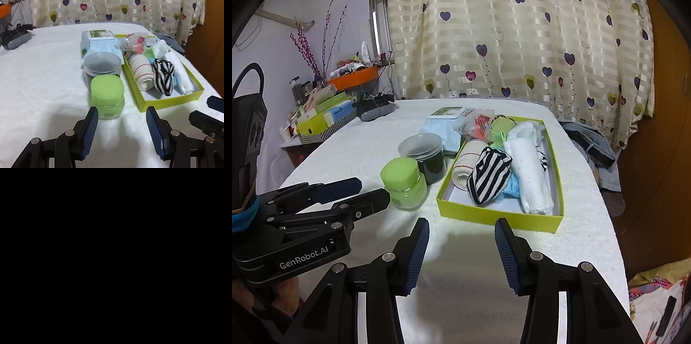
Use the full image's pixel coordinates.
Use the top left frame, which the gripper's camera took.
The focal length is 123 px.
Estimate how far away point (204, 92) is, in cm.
26.6
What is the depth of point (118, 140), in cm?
16.8
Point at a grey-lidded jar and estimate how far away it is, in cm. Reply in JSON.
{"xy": [102, 65], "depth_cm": 21.0}
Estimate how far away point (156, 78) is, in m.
0.214
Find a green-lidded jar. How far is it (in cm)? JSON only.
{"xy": [107, 96], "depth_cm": 15.9}
